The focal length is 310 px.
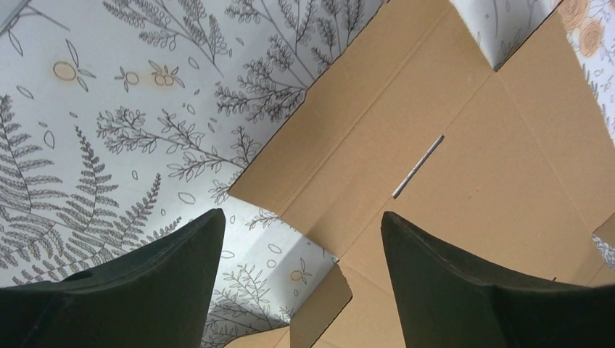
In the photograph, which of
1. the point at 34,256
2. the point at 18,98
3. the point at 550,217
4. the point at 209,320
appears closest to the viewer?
the point at 18,98

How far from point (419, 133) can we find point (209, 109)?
0.145 metres

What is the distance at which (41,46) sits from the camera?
138mm

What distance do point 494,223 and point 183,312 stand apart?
27.8 cm

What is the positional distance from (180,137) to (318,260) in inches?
4.95

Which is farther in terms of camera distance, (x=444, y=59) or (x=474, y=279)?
(x=444, y=59)

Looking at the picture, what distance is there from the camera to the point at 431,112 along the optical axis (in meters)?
0.223

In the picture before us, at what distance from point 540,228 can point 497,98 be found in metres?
0.158

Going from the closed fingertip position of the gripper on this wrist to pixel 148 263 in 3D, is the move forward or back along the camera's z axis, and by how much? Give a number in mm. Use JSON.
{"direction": "back", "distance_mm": 66}

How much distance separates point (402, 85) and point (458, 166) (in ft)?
0.283

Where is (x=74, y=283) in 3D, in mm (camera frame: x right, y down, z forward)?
(-49, 22, 65)

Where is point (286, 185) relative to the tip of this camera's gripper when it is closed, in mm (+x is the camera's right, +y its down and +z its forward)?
(-12, -14, 49)

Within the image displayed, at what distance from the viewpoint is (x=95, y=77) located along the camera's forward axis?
0.148 metres

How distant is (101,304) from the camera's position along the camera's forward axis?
0.060 m

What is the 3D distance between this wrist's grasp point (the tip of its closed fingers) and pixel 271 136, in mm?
61

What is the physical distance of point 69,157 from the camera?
154 millimetres

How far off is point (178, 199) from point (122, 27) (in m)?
0.090

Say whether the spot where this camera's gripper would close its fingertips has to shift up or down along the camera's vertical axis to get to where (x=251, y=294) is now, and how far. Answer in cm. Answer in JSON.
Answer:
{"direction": "down", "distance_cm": 6.2}

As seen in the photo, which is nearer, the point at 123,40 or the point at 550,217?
the point at 123,40

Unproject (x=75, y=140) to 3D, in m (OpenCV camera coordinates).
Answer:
(-0.116, -0.018, 0.153)

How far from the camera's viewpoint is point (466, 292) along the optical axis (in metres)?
0.071

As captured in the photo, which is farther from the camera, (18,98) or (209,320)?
(209,320)

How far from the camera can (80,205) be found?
162 millimetres

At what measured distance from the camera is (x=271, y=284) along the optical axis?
8.56 inches

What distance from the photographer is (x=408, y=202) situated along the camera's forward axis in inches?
9.41

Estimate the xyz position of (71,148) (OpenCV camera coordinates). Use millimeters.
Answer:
(-118, -15, 153)

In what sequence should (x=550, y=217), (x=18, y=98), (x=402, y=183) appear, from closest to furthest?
(x=18, y=98) → (x=402, y=183) → (x=550, y=217)
